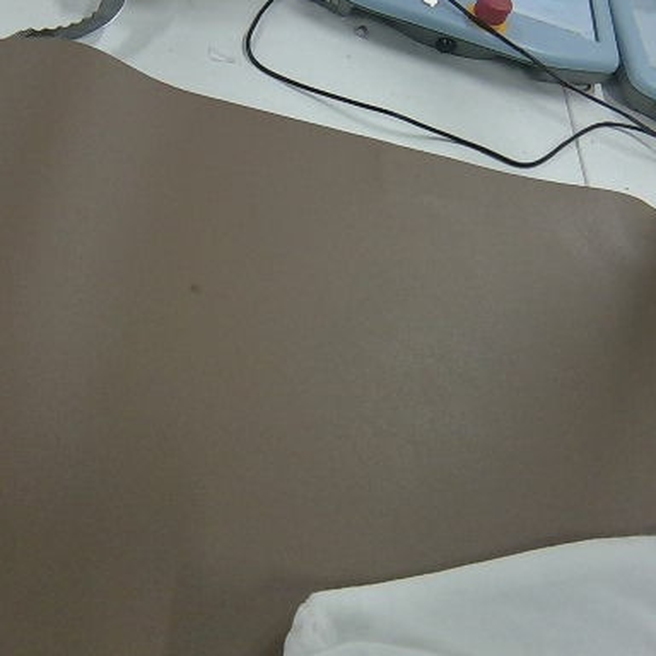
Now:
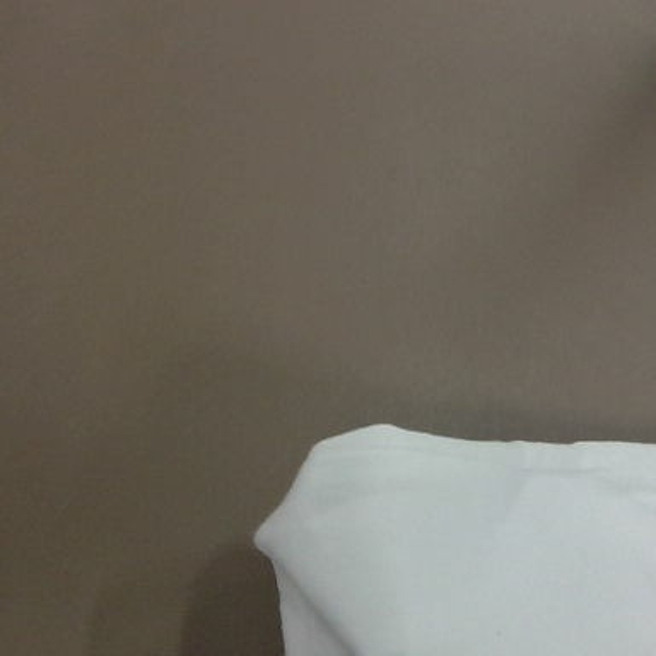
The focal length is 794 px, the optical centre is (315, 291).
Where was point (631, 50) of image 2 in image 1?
[601, 311]
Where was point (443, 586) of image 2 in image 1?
out of view
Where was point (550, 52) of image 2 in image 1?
[526, 333]
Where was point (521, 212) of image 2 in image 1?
[533, 530]
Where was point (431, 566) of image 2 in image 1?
out of view
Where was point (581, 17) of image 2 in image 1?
[548, 287]
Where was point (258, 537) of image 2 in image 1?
out of view
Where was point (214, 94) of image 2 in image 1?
[203, 471]
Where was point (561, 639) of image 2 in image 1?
out of view
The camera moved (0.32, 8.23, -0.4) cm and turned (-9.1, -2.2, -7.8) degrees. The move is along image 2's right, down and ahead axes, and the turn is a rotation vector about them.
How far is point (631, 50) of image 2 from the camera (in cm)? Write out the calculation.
Match in image 1: (601, 311)
Lens distortion: small
Corrected for the turn = (601, 311) rotated by (9.1, 2.2, 7.8) degrees = (641, 226)
Disparity in y = 226 − 50 = 176 px
Pixels from centre = 226 − 291 = -65 px
Depth = (focal length × move down − pixels from centre × move ahead) ÷ disparity = (794 × 8.23 − (-65) × (-0.4)) ÷ 176 = (6534.62 − 26) ÷ 176 = 6508.62 ÷ 176 = 37.0 cm
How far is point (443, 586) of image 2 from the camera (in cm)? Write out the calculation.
Match in image 1: out of view, so can't triangulate
Depth ≈ 20.9 cm
